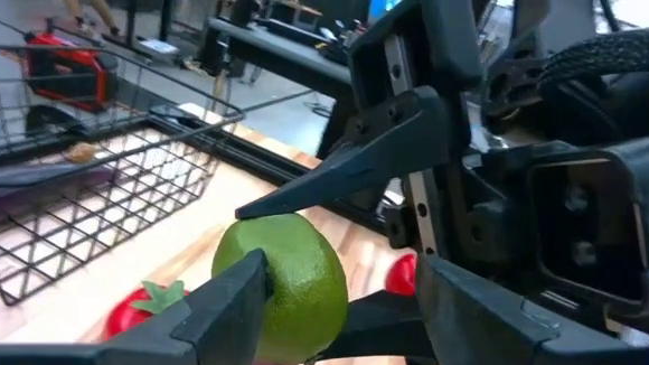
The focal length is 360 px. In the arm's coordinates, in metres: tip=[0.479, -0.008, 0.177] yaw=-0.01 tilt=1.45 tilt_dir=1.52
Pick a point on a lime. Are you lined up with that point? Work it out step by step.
Lime: at (288, 279)
Where the gripper would land if it went straight down: (337, 276)
Error right in the image ≈ -0.015 m
Error up in the image ≈ -0.005 m
Image right, in the arm's axes = (cos(yaw), sin(yaw)) = (cos(-0.01), sin(-0.01)) = (1.000, -0.010)
Image up, in the arm's axes = (-sin(yaw), cos(yaw)) = (0.010, 1.000)
Move = error right × image right + error up × image up = -0.015 × (1.000, -0.010) + (-0.005) × (0.010, 1.000) = (-0.015, -0.005) m
New position = tip + move = (0.479, -0.008) + (-0.015, -0.005) = (0.464, -0.013) m
Length of the move = √((-0.015)² + (-0.005)²) = 0.016 m
Lined up (within 0.02 m)? 0.016 < 0.02, so yes
